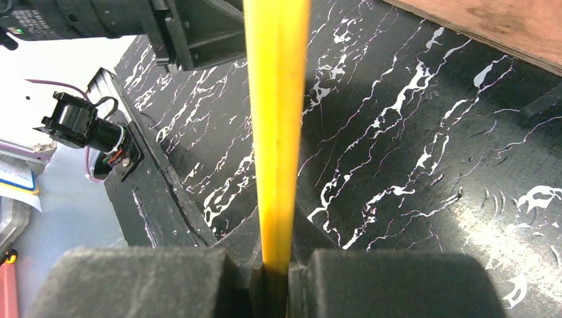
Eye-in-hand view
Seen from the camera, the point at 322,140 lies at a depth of 352 mm.
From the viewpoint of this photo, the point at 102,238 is 529 mm away.
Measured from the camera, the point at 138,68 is 679 mm away.
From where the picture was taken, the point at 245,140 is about 420 mm away.
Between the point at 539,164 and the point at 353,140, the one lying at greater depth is the point at 353,140.
